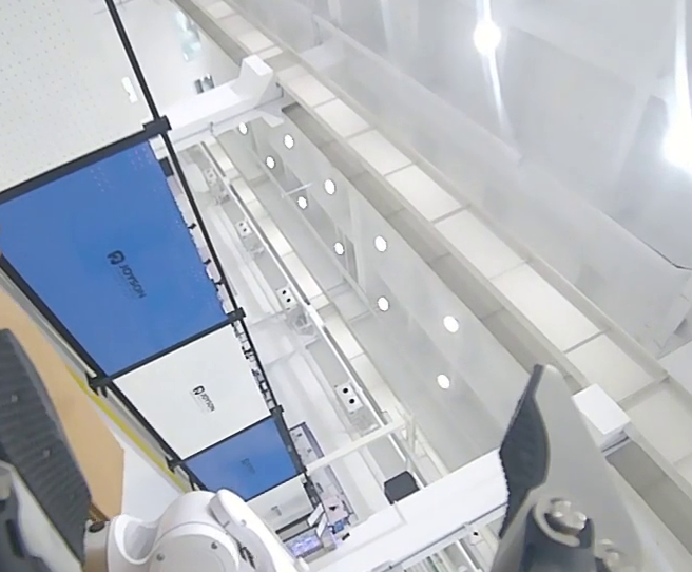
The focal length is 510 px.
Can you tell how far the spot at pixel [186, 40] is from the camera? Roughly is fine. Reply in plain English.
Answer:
From the viewpoint of this photo, the spot at pixel [186, 40] is 8.01 m away.
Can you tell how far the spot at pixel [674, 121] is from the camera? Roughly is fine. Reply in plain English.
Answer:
From the viewpoint of this photo, the spot at pixel [674, 121] is 4.57 m away.
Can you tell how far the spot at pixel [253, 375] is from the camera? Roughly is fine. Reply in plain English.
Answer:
From the viewpoint of this photo, the spot at pixel [253, 375] is 4.07 m away.
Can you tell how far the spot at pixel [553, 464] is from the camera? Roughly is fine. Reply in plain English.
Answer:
From the viewpoint of this photo, the spot at pixel [553, 464] is 0.10 m away.
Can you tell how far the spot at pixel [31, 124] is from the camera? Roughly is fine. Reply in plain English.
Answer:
From the viewpoint of this photo, the spot at pixel [31, 124] is 2.19 m away.
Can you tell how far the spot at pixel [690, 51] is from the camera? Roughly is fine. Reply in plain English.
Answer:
From the viewpoint of this photo, the spot at pixel [690, 51] is 4.28 m away.
